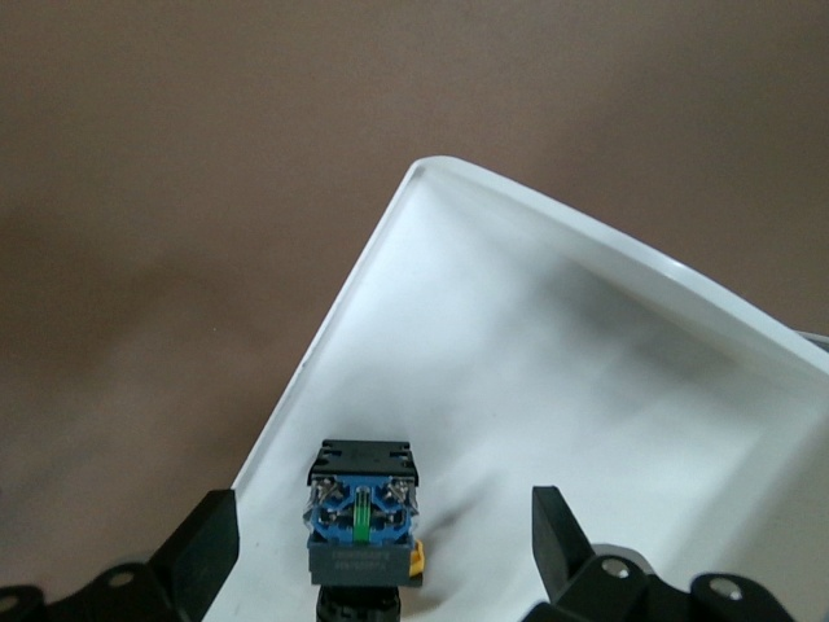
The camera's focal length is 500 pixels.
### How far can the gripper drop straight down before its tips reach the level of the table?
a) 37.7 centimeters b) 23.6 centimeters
b)

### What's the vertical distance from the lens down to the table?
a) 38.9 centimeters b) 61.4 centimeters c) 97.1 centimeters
a)

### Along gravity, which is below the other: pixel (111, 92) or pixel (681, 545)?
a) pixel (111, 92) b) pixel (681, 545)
a)

